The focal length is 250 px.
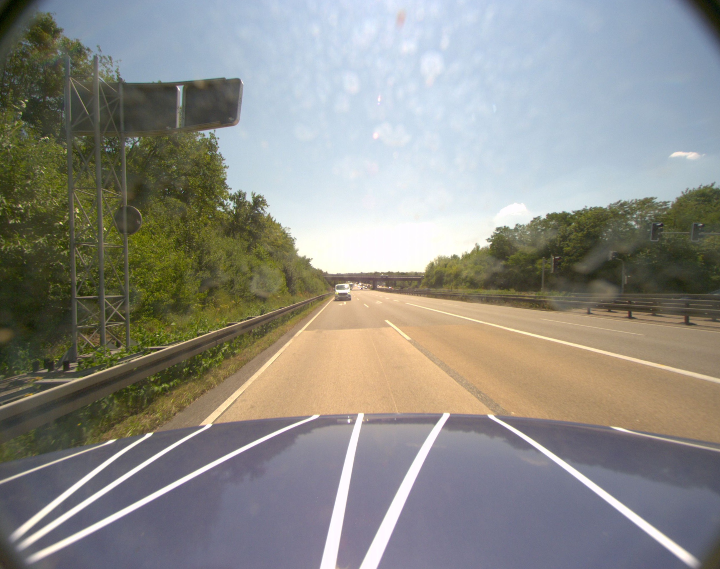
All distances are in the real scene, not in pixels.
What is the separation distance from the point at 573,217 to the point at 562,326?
53755mm

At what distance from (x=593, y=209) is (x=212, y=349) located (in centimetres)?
6608

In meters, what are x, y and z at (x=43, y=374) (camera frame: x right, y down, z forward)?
(-5.37, 1.47, 4.27)

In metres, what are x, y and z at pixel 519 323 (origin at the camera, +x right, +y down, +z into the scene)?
(6.90, 1.58, 11.03)

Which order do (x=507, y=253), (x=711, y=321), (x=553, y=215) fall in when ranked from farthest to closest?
(x=507, y=253) > (x=553, y=215) > (x=711, y=321)

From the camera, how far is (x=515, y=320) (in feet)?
40.1

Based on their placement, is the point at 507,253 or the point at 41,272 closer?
the point at 41,272

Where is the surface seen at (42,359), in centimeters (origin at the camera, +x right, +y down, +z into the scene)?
(-568, 129, 451)

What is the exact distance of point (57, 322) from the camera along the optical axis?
6060mm

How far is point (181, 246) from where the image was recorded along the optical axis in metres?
11.4

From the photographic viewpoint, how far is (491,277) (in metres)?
59.8

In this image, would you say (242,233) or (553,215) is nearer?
(242,233)

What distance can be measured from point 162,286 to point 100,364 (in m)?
5.42

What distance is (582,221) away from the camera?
43.6 meters

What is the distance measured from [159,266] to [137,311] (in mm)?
2273

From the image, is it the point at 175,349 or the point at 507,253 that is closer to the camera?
the point at 175,349

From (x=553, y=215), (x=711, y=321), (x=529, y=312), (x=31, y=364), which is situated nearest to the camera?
(x=31, y=364)

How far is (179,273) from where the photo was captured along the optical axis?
9927 millimetres

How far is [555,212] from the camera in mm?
53642

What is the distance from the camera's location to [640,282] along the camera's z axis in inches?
1441

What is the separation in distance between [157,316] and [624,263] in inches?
2012

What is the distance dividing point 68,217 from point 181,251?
5477mm

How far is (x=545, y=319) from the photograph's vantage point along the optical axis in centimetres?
1252
